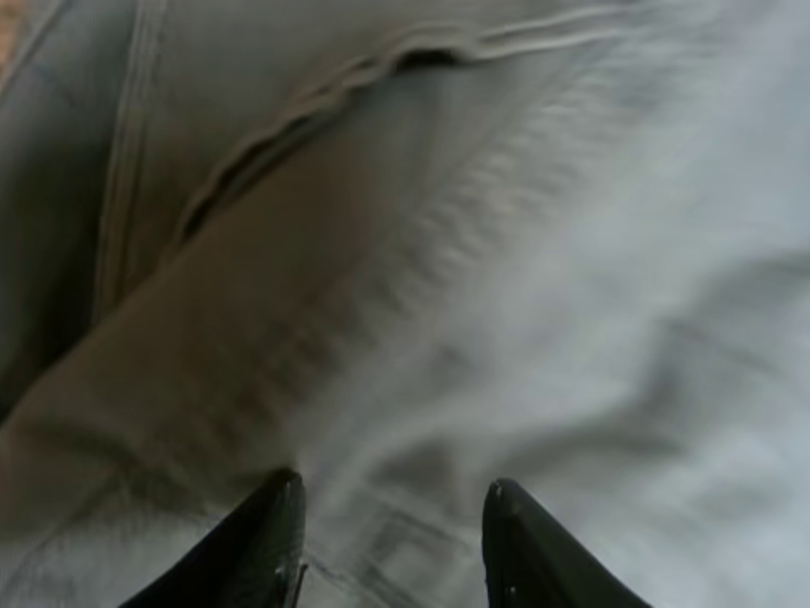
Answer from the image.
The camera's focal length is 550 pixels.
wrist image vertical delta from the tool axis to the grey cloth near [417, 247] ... 23 millimetres up.
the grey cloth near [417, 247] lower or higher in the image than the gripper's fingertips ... Higher.
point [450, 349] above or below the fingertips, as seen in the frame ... Above.
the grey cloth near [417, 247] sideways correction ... 6 millimetres to the right.
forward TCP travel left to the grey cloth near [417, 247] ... 64 millimetres.
